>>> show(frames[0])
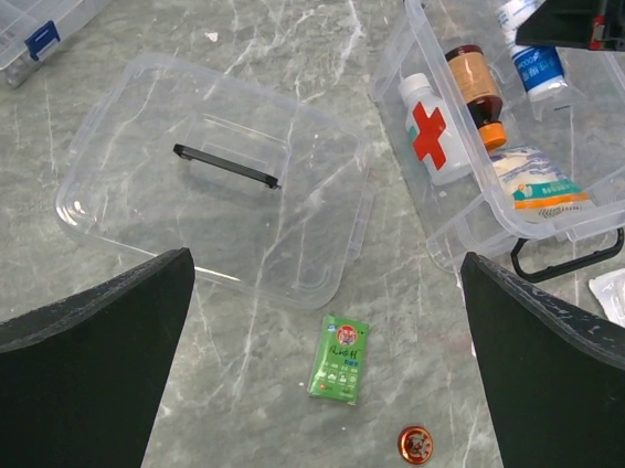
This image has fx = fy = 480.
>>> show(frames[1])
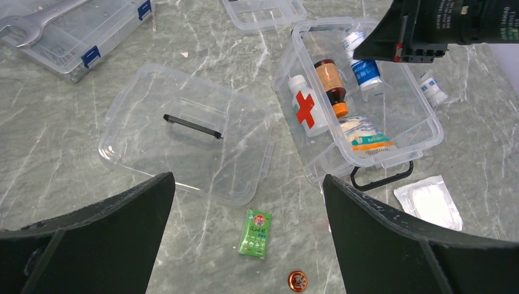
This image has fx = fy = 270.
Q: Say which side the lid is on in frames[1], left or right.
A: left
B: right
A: A: left
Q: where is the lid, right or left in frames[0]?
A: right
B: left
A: B: left
